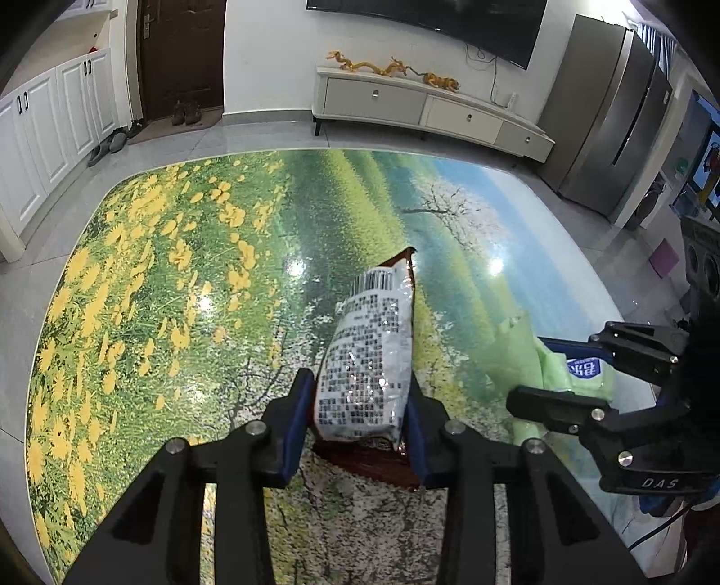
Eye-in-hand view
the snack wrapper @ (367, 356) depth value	11 centimeters
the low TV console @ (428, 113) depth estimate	136 centimeters
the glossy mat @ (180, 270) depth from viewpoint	17 centimeters
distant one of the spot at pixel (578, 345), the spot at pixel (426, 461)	the spot at pixel (578, 345)
